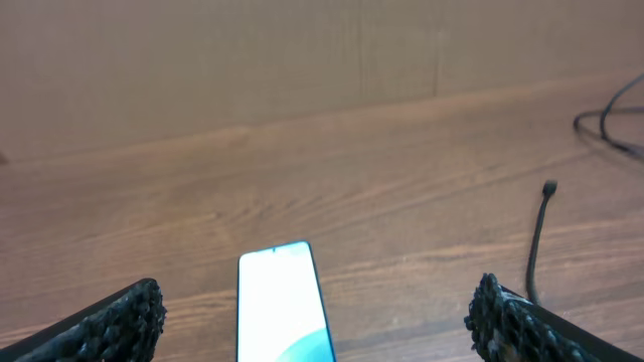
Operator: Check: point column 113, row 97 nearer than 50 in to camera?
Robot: Yep.
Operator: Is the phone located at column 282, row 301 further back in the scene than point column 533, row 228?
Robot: Nope.
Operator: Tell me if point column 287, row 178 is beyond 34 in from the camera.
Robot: Nope.
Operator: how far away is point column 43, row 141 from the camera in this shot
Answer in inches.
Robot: 23 in.
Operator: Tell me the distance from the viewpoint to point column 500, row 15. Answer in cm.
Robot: Close to 58 cm.
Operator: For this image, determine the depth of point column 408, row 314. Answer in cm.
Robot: About 27 cm.
